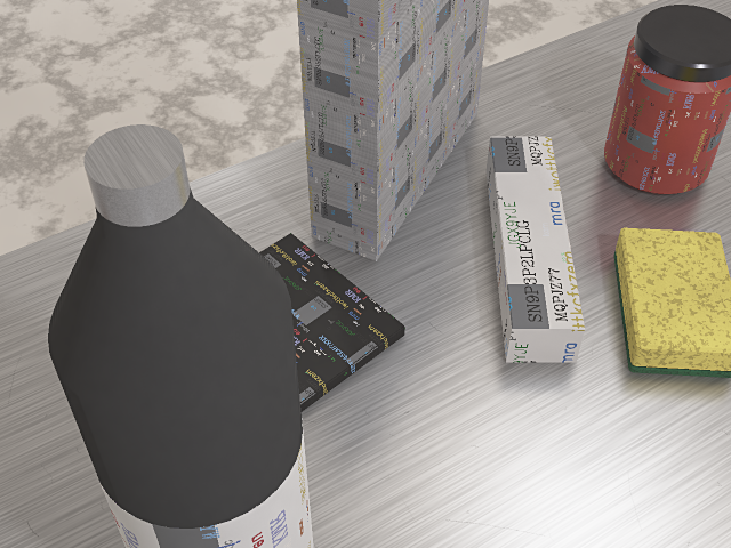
The sponge @ x=677, y=304 lies at roughly 25 in from the camera.
The spot at x=67, y=486 is at a depth of 23 in.
The range from the camera to the box @ x=532, y=252 is 26 in.
The box @ x=532, y=252 lies at a distance from the sponge @ x=677, y=304 of about 4 in.
Of the spot at x=21, y=109 and the spot at x=359, y=291, nearest the camera position is the spot at x=359, y=291.
